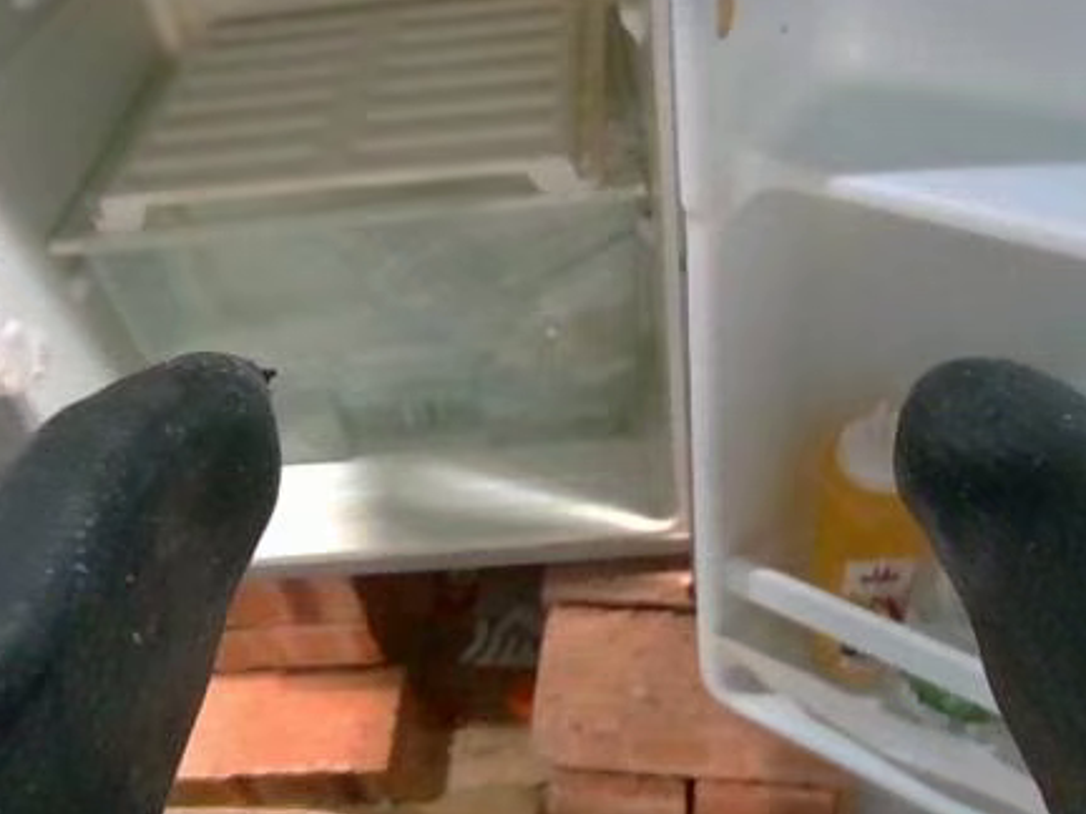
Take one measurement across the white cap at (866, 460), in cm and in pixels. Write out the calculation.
True span ≈ 3.3 cm
Edges: (865, 487), (868, 412)
Span in pixels = sqrt((868 - 865)^2 + (487 - 412)^2) = 75 px
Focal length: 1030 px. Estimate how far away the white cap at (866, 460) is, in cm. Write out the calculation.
Depth = focal length * true span / span in pixels = 1030 * 3.3 / 75 = 45.3 cm
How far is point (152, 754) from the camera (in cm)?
7.4
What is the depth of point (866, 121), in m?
0.326
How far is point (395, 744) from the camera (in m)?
0.790
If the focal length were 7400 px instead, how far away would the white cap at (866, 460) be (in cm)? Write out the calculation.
Depth = focal length * true span / span in pixels = 7400 * 3.3 / 75 = 325.6 cm
